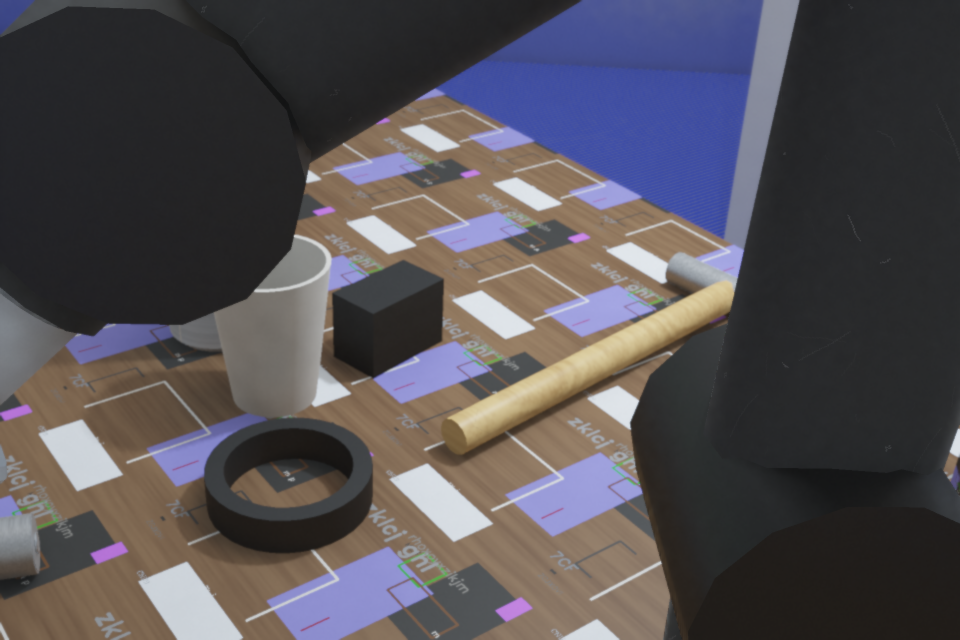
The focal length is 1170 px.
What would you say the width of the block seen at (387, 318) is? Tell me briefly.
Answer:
roughly 8.7 centimetres
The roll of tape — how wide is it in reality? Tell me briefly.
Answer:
I'd estimate 9.6 centimetres.
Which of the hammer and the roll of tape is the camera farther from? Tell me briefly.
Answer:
the hammer
